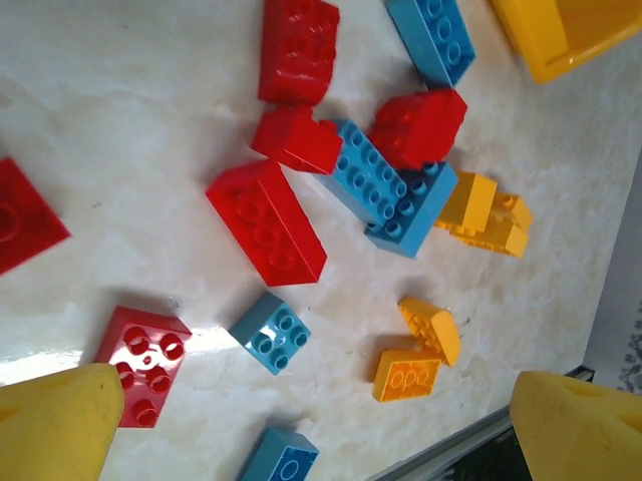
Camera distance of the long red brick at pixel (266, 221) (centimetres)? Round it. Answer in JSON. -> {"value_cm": 19}
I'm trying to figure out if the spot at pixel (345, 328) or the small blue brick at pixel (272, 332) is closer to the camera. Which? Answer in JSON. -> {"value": "small blue brick at pixel (272, 332)"}
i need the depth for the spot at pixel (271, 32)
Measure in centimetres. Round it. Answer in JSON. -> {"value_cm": 18}
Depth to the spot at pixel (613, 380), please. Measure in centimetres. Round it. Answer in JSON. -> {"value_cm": 66}
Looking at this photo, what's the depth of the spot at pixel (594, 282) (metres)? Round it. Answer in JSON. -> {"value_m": 0.58}
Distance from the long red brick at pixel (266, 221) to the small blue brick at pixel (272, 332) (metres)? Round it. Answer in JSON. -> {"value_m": 0.06}
